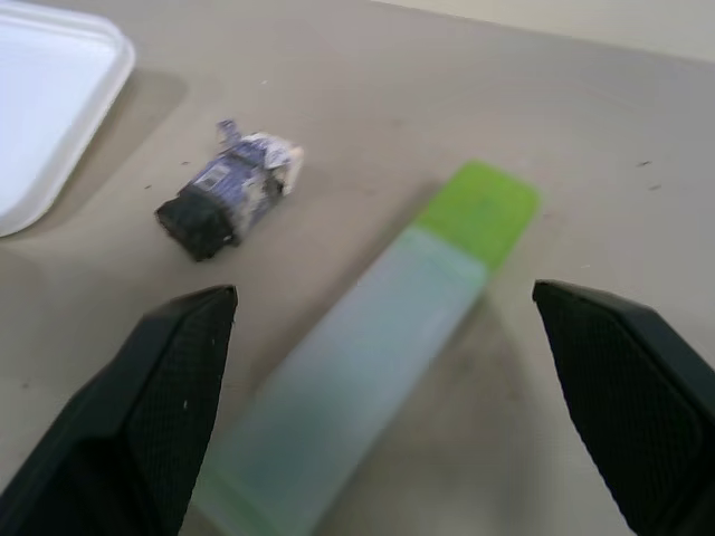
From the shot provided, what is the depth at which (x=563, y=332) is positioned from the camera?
0.291 feet

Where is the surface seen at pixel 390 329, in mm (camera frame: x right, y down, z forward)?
(9, 14, 100)

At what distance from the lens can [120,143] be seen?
0.153 meters

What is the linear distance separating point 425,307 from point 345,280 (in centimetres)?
2.6

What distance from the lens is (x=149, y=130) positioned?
0.158m

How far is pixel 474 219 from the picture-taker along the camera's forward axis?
0.394ft

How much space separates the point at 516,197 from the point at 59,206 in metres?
0.137

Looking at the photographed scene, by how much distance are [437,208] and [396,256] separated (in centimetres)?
2.1

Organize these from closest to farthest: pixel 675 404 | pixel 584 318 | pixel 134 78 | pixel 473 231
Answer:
pixel 675 404, pixel 584 318, pixel 473 231, pixel 134 78

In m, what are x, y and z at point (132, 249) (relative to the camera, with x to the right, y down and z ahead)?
(-0.063, -0.005, 0.126)

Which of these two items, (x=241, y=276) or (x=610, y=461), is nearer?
(x=610, y=461)

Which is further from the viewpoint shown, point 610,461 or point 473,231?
point 473,231

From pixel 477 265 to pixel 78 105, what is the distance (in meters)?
0.147

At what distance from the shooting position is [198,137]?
0.158m

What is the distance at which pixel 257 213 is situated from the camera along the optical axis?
0.133m

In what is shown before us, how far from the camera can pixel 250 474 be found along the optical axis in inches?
3.22

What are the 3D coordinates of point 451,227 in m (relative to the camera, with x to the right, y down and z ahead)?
(0.027, -0.011, 0.118)

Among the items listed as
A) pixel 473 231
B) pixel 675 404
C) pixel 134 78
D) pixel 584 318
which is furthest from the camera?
pixel 134 78

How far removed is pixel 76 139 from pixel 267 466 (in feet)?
0.407

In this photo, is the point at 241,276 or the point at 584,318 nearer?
the point at 584,318

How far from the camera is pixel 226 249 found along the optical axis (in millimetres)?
129

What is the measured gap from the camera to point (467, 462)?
9.0 cm
